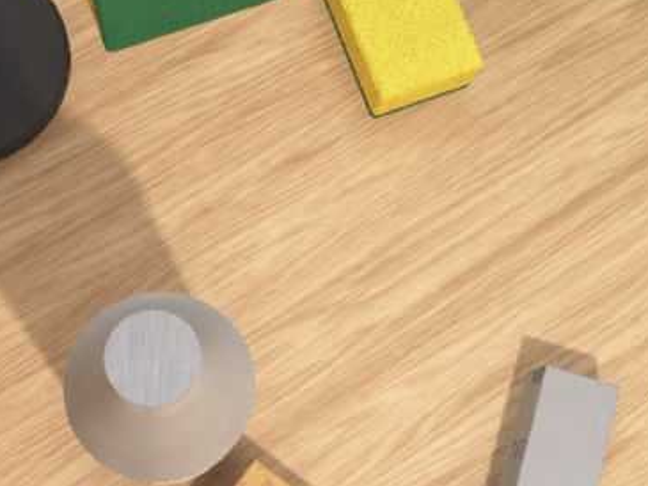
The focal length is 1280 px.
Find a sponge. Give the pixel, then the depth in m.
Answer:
(396, 15), 0.708 m

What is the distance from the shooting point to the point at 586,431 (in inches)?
26.64

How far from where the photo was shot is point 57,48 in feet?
2.335

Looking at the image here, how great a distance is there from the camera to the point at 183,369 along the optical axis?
401mm

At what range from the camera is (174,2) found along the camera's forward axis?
1.385 ft

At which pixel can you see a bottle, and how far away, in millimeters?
(158, 378), 400 millimeters

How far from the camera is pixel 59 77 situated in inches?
27.91

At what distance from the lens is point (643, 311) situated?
733 mm
